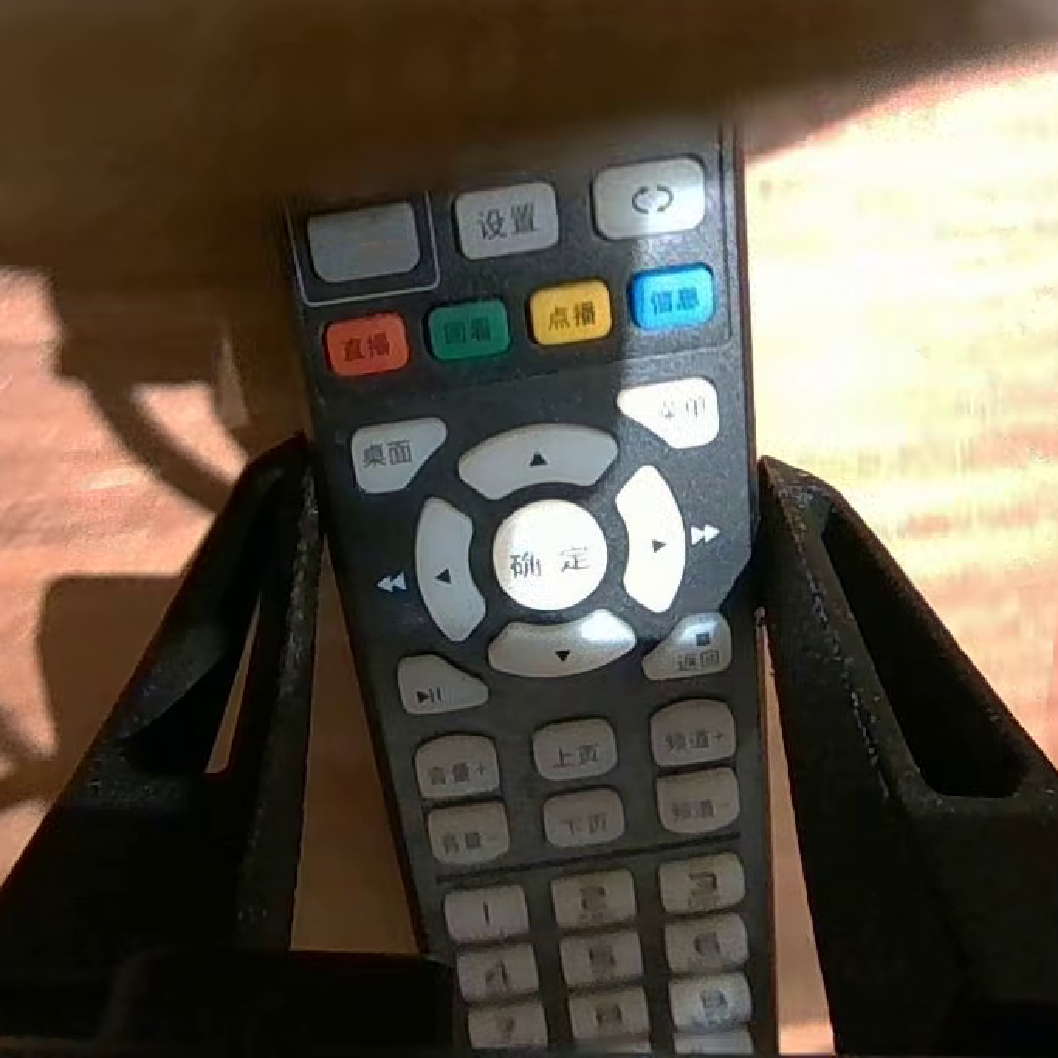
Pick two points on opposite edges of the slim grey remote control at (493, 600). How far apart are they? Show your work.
Physical size: about 4.9 cm
Opposite edges: (346, 608), (747, 588)
Apparent size = sqrt((747 - 346)^2 + (608 - 588)^2) = 401 px
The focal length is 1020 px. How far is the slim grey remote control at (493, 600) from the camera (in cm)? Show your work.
Depth = focal length * physical size / apparent size = 1020 * 4.9 / 401 = 12.5 cm
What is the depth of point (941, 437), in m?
0.143
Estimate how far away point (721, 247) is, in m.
0.113
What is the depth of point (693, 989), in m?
0.140
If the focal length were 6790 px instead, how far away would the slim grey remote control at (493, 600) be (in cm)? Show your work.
Depth = focal length * physical size / apparent size = 6790 * 4.9 / 401 = 83.0 cm
